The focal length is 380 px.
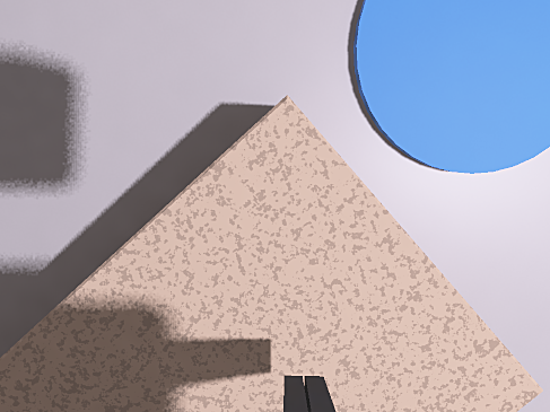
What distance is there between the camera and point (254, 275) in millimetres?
111

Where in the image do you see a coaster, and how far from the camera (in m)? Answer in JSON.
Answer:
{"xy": [480, 43], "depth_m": 0.133}

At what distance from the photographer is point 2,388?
11.3 cm

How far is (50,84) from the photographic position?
0.131m

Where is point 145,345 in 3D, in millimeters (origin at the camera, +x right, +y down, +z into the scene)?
(-38, 41, 113)

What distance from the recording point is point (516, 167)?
0.146 m

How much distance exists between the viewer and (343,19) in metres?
0.133

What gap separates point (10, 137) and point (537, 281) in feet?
0.682

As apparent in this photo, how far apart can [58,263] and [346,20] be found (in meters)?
0.139

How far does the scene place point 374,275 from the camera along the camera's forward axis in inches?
4.45

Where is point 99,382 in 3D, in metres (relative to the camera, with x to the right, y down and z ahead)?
(-0.052, 0.052, 0.114)

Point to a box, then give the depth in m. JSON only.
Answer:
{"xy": [242, 323], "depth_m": 0.113}

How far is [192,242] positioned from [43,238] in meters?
0.072

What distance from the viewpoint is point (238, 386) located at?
117 mm

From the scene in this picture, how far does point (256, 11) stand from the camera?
131 mm

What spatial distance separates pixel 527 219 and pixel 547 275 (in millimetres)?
25
